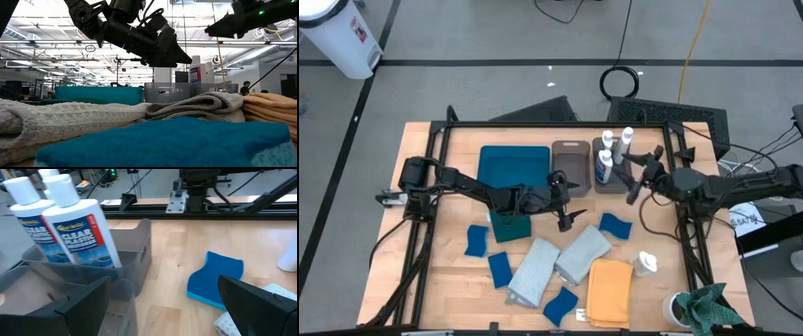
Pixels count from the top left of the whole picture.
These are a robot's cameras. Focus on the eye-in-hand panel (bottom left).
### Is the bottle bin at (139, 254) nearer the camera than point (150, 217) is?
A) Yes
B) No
A)

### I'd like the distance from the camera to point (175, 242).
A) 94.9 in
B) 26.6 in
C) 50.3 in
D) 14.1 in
D)

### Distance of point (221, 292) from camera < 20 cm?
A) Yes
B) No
A)

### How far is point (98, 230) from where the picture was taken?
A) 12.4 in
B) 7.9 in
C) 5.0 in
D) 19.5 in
B)

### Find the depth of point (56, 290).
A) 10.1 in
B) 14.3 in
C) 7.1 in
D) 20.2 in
A)

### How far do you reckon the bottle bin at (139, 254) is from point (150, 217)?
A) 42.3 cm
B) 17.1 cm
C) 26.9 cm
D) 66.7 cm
C)

